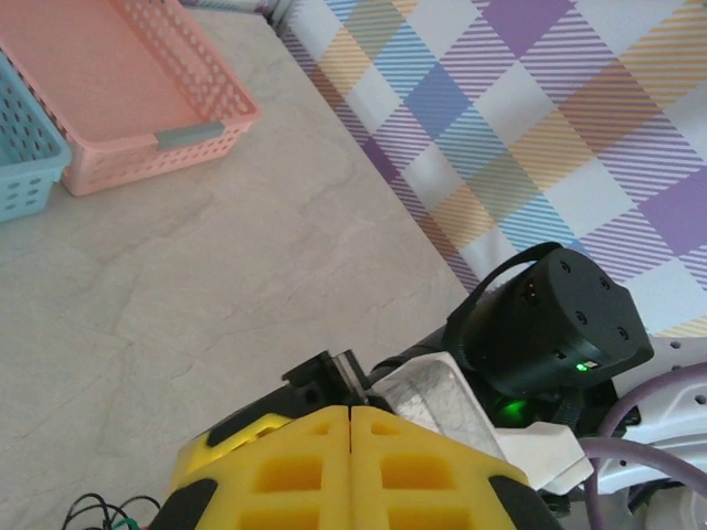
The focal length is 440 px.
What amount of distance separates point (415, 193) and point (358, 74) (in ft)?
0.775

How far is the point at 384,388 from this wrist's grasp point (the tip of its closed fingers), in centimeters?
4.6

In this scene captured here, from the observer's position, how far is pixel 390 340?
55.1cm

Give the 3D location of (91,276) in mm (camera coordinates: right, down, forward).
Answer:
(-225, 9, 378)

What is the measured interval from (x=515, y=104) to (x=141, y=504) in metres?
0.660

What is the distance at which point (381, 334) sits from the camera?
54.9cm

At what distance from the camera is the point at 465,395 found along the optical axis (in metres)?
0.132

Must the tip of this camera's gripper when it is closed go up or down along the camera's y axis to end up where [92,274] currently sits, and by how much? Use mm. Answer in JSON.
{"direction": "up", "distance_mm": 28}

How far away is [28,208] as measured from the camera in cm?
35.9

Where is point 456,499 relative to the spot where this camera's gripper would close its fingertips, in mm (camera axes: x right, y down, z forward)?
(14, -3, -34)

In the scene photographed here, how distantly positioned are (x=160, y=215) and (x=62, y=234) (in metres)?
0.093

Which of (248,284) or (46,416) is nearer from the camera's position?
(46,416)

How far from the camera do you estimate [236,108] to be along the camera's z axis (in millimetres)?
505

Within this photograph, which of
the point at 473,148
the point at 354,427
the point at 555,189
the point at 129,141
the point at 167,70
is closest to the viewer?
the point at 354,427

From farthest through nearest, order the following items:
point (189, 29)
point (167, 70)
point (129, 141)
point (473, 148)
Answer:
point (473, 148) → point (167, 70) → point (189, 29) → point (129, 141)

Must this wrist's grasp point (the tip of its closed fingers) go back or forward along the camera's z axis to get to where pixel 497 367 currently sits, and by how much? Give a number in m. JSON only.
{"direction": "forward", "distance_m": 0.115}

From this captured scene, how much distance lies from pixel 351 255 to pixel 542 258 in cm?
39.7

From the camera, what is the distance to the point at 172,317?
1.323 feet

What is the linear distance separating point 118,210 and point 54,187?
56 millimetres

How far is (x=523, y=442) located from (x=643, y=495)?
0.744 m

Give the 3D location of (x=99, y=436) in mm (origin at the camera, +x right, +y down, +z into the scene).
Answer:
(-187, 129, 325)

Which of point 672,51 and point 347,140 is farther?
point 347,140

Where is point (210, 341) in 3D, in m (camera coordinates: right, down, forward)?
(-0.130, 0.072, 0.413)

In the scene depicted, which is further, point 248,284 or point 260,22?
point 260,22

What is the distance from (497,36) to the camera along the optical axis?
0.621 metres

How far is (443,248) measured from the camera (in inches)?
31.04

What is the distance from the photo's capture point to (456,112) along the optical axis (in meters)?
0.693
